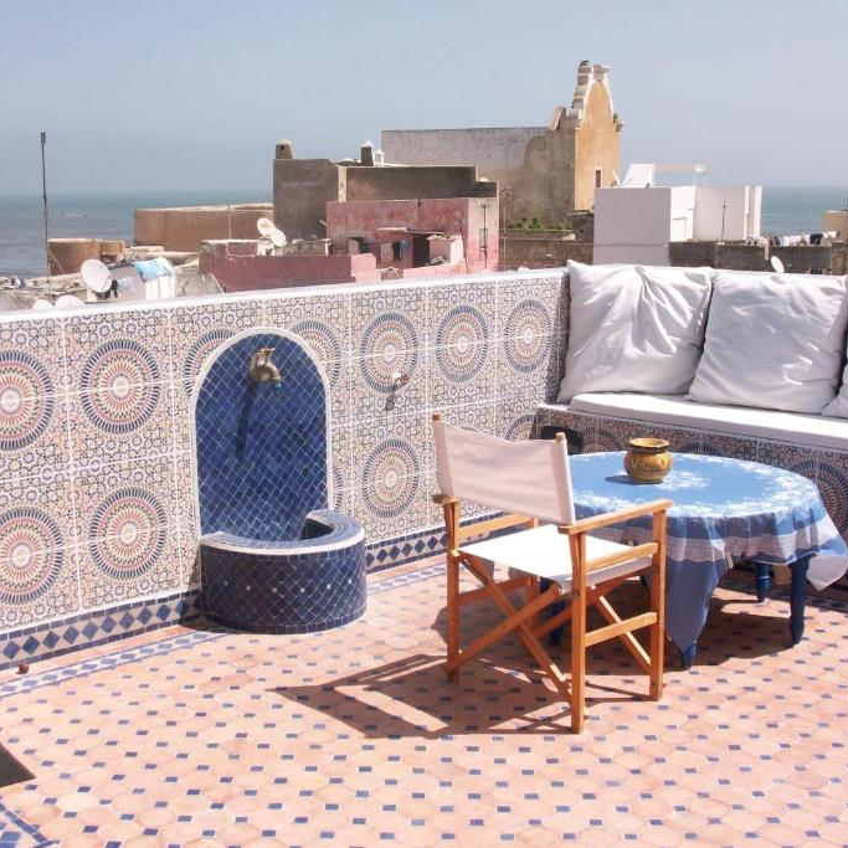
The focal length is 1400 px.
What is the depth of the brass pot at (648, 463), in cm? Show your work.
Edges: (623, 460), (673, 460)
Physical size ≈ 20.9 cm
Apparent size = 673 − 623 = 50 px
Depth = focal length × physical size ÷ apparent size = 1400 × 20.9 ÷ 50 = 585.2 cm
